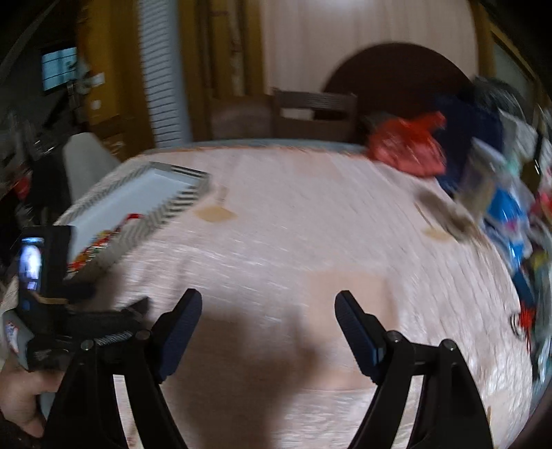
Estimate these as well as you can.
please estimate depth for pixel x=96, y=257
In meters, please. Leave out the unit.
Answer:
0.230
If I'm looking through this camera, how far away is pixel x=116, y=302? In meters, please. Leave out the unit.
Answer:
0.207
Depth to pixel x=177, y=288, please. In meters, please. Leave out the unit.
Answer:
0.227
